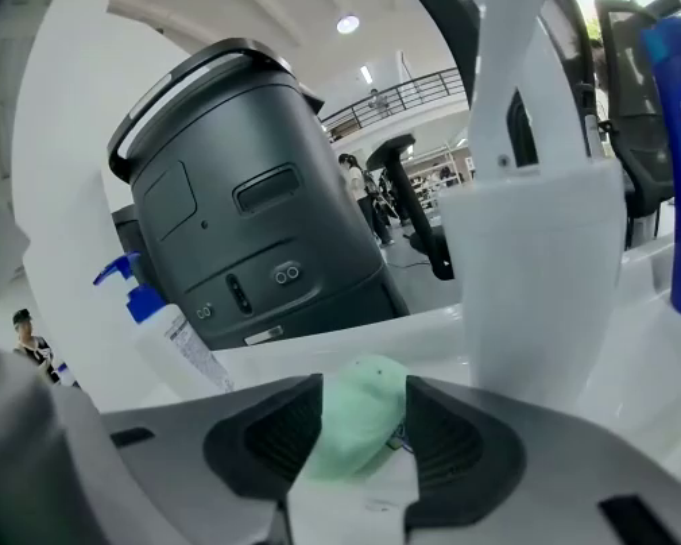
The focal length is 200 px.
The estimated depth of point column 224, row 212 from the camera is 37 cm.
The image puts point column 380, row 281 at a depth of 45 cm.
The segment joining point column 224, row 212 and point column 306, row 252 has a length of 18 cm.
The distance separating point column 198, row 244 and point column 380, row 281 is roughly 40 cm.
